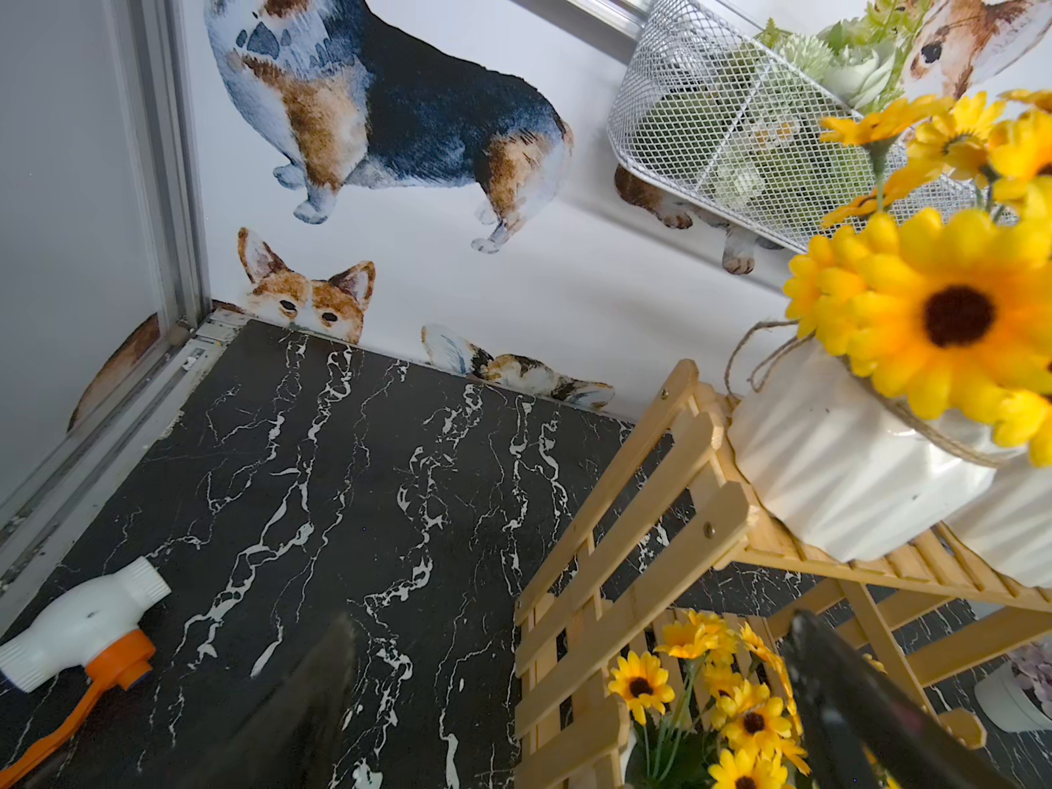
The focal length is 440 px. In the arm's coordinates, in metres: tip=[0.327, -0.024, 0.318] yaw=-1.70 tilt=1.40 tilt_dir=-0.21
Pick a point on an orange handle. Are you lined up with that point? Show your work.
Orange handle: at (47, 743)
Where the gripper would land if it went straight down: below the image
Error right in the image ≈ -0.183 m
Error up in the image ≈ 0.033 m
Image right, in the arm's axes = (cos(yaw), sin(yaw)) = (cos(-1.70), sin(-1.70)) = (-0.129, -0.992)
Image up, in the arm's axes = (-sin(yaw), cos(yaw)) = (0.992, -0.129)
Move = error right × image right + error up × image up = -0.183 × (-0.129, -0.992) + 0.033 × (0.992, -0.129) = (0.056, 0.177) m
Target = tip + move = (0.327, -0.024) + (0.056, 0.177) = (0.383, 0.153) m
Distance to move = √(0.056² + 0.177²) = 0.186 m
Lined up (within 0.02 m)? 0.186 ≥ 0.02, so no
